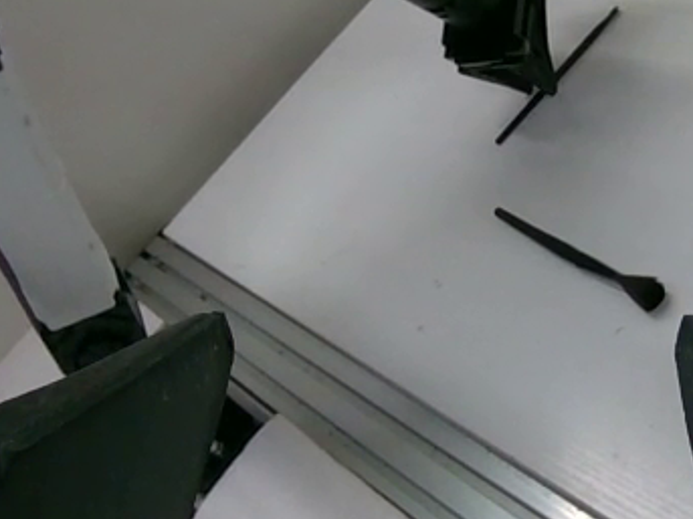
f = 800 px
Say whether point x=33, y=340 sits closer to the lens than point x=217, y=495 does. No
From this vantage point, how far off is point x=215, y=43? It's 37.2 in away.
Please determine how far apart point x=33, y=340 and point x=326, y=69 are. The distance is about 17.1 in.
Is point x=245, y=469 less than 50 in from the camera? Yes
